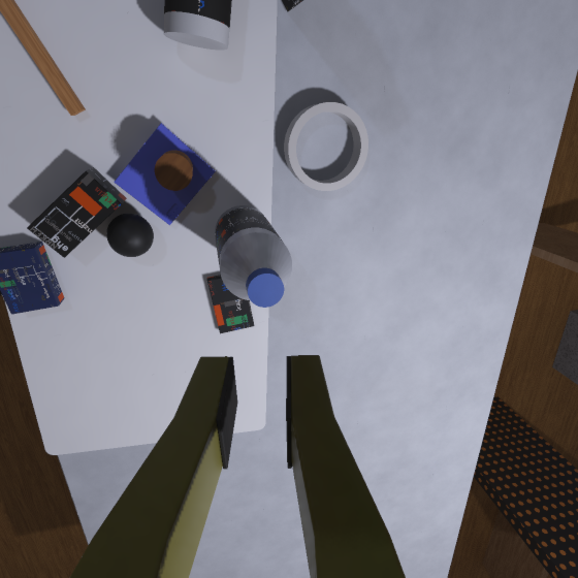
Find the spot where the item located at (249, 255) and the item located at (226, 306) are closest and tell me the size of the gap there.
1.4 cm
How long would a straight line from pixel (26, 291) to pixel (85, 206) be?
12.2 cm
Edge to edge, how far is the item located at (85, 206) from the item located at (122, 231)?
0.5 cm
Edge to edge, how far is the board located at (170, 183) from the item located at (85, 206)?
0.6 cm
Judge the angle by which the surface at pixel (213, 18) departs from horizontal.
27°
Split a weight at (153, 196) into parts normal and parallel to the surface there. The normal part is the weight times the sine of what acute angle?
90°
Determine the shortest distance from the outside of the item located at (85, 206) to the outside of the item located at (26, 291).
1.6 cm
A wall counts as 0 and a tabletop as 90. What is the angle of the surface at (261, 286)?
90°
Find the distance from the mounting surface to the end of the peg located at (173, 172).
4.2 cm
